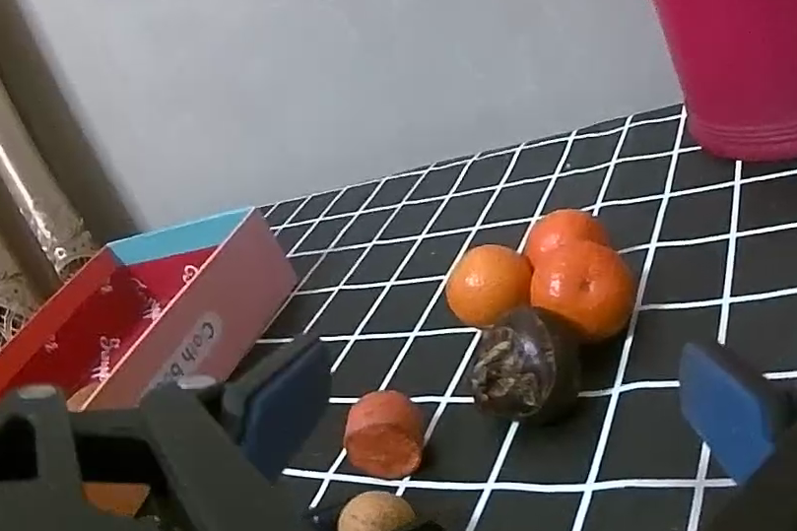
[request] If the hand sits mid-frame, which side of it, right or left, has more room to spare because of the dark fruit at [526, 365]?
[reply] Left
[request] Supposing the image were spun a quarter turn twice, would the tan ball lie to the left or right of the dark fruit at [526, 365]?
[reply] Right
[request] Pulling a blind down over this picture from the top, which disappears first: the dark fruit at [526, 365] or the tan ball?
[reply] The dark fruit
